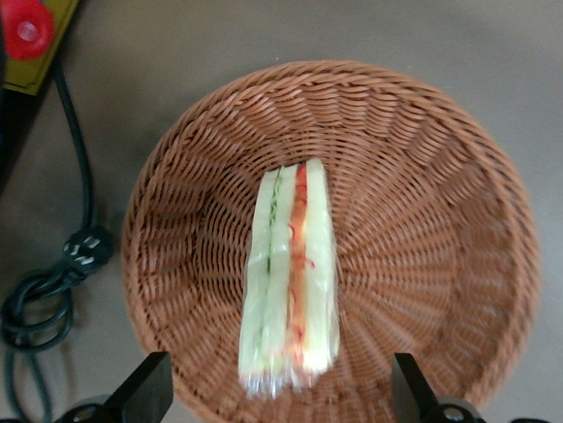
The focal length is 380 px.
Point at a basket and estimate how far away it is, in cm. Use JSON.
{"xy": [417, 243], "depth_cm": 29.5}
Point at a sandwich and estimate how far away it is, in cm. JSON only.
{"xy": [291, 281], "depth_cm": 21.7}
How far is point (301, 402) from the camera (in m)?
0.31
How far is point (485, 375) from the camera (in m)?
0.26
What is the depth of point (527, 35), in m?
0.28
